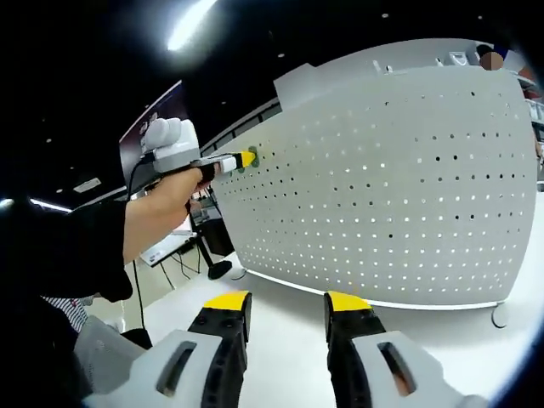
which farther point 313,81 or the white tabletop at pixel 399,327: Point 313,81
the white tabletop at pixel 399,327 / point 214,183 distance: 54.5cm
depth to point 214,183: 47.8cm
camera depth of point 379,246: 24.1cm
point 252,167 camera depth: 35.4cm
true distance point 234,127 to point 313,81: 256.9cm
